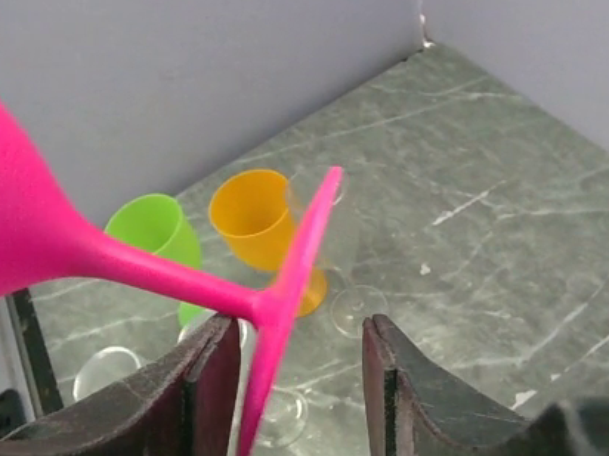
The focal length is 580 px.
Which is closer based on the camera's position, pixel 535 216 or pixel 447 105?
pixel 535 216

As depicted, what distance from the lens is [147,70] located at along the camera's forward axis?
0.739 m

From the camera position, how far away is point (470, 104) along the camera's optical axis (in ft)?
2.626

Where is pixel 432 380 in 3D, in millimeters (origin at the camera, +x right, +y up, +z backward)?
(21, -25, -95)

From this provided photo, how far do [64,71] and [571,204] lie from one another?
0.608 m

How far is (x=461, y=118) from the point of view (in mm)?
787

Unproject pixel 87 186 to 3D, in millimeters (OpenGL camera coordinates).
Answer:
(-292, 55, -796)

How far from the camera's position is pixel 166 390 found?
9.0cm

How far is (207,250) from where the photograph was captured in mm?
759

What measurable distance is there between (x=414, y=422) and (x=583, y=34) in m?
0.668

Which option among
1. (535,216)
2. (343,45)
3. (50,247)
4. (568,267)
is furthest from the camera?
(343,45)

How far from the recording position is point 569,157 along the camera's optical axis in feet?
2.301

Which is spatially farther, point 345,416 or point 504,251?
point 504,251

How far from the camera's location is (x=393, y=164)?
76.8 centimetres

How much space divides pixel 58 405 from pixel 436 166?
544 millimetres

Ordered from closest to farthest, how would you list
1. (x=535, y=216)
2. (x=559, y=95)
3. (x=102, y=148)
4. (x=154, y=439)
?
(x=154, y=439) → (x=535, y=216) → (x=559, y=95) → (x=102, y=148)

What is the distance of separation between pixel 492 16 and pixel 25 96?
585 millimetres

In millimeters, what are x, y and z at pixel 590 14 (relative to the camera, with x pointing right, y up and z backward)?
(301, 225, -607)

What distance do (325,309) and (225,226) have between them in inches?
6.21

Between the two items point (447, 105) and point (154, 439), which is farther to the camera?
point (447, 105)

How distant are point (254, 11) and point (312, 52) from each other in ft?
0.378

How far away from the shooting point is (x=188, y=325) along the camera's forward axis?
0.678 metres

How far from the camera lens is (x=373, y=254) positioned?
0.688 m
